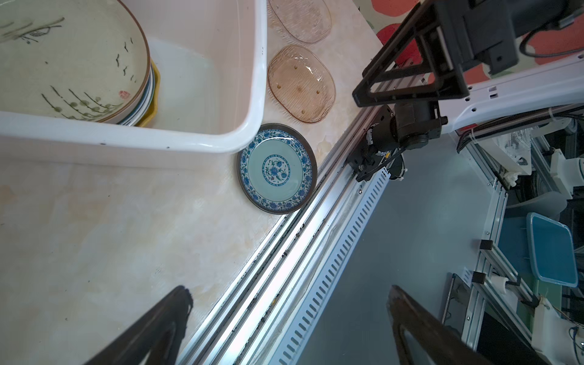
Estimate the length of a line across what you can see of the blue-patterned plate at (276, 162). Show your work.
Real size: about 14.9 cm
Edges: (252, 201), (304, 139)
Size in the image = sqrt((304 - 252)^2 + (201 - 139)^2) = 81 px
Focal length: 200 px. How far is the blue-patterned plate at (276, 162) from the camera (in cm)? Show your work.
Depth = focal length * real size / size in the image = 200 * 14.9 / 81 = 36.8 cm
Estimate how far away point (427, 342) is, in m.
0.07
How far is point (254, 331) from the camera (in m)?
0.32
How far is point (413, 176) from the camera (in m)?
0.53
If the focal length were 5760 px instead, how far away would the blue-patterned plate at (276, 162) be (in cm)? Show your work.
Depth = focal length * real size / size in the image = 5760 * 14.9 / 81 = 1059.6 cm
